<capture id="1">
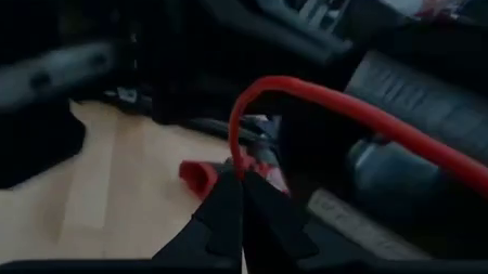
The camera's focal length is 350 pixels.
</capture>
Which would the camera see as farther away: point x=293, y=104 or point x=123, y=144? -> Between point x=293, y=104 and point x=123, y=144, the greater distance from the camera belongs to point x=123, y=144.
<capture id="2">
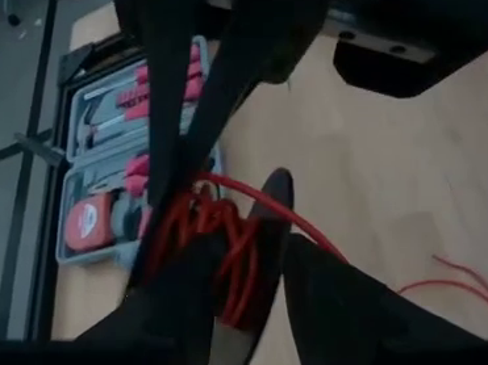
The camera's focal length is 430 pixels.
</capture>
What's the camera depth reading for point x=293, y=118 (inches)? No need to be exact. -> Relative to the camera, point x=293, y=118 sits at a depth of 17 inches.
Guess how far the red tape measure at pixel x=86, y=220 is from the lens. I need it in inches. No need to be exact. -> The red tape measure at pixel x=86, y=220 has a depth from the camera of 18 inches.
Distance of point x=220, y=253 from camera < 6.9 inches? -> yes
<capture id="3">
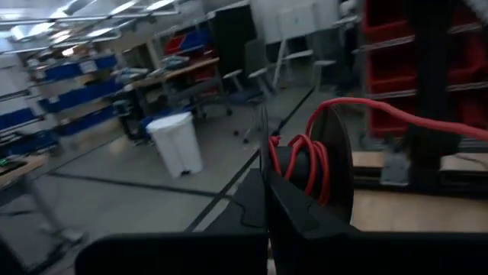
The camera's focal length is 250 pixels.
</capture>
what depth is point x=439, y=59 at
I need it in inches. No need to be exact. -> From the look of it, point x=439, y=59 is 17 inches from the camera.
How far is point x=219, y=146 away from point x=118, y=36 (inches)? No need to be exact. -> The Euclidean distance from point x=219, y=146 to point x=118, y=36 measures 157 inches.
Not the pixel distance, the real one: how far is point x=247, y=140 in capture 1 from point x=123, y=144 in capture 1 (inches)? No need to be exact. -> Between point x=247, y=140 in capture 1 and point x=123, y=144 in capture 1, the distance is 9 inches.
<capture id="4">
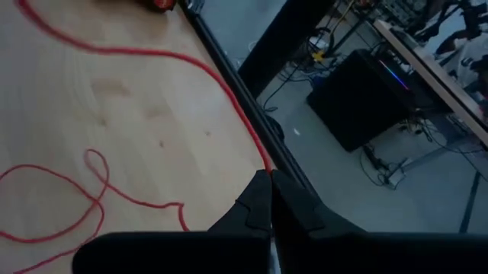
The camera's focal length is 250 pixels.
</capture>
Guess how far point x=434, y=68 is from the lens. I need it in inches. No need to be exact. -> Seen from the camera, point x=434, y=68 lies at a depth of 79 inches.
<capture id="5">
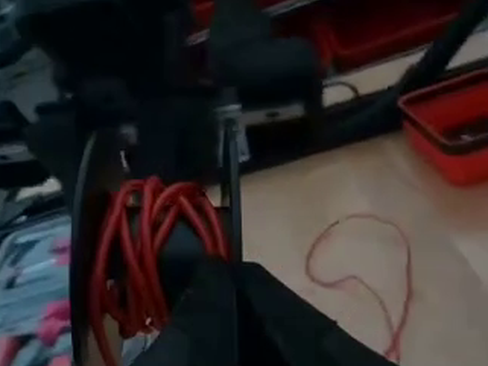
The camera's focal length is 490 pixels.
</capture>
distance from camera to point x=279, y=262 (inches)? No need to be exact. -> Along the camera's viewing axis, point x=279, y=262 is 18 inches out.
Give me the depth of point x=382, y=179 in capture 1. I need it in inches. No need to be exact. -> Seen from the camera, point x=382, y=179 in capture 1 lies at a depth of 4 inches.
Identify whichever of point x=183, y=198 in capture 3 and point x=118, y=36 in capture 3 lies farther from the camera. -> Given point x=183, y=198 in capture 3 and point x=118, y=36 in capture 3, the farther one from the lens is point x=118, y=36 in capture 3.
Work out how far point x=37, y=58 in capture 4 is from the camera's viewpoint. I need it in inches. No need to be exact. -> The range from the camera to point x=37, y=58 in capture 4 is 11 inches.
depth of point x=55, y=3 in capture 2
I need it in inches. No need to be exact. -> The camera sees point x=55, y=3 in capture 2 at a depth of 96 inches.
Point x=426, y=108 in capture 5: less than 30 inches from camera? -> yes
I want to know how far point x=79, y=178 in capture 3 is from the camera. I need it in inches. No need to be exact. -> The camera sees point x=79, y=178 in capture 3 at a depth of 132 inches.
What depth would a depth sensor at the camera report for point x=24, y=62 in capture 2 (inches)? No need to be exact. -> The depth at point x=24, y=62 in capture 2 is 90 inches.
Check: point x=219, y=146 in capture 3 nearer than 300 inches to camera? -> yes
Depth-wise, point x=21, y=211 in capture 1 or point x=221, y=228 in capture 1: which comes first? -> From the camera's viewpoint, the closer of point x=21, y=211 in capture 1 and point x=221, y=228 in capture 1 is point x=221, y=228 in capture 1.
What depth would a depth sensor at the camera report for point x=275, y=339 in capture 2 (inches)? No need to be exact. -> Point x=275, y=339 in capture 2 sits 14 inches from the camera.
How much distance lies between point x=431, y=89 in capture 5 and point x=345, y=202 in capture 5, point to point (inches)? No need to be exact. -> The distance from point x=431, y=89 in capture 5 to point x=345, y=202 in capture 5 is 6 inches.
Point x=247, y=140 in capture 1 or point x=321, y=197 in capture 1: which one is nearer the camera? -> Between point x=321, y=197 in capture 1 and point x=247, y=140 in capture 1, the nearer to the camera turns out to be point x=321, y=197 in capture 1.
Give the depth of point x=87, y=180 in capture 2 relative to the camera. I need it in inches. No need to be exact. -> Along the camera's viewing axis, point x=87, y=180 in capture 2 is 19 inches out.
